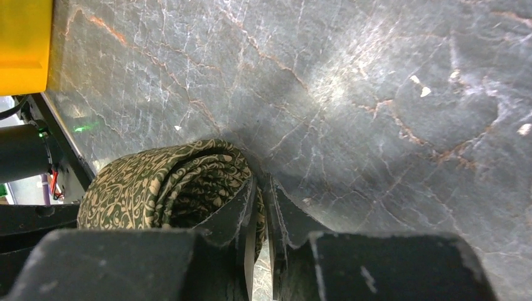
**Question:** So is the coil seen at column 156, row 184 left of the fingers, or right of them?
A) right
B) left
**Answer:** B) left

**Question:** what depth is the coil seen at column 156, row 184 at
A) 24.6 cm
B) 50.7 cm
C) 11.9 cm
**Answer:** C) 11.9 cm

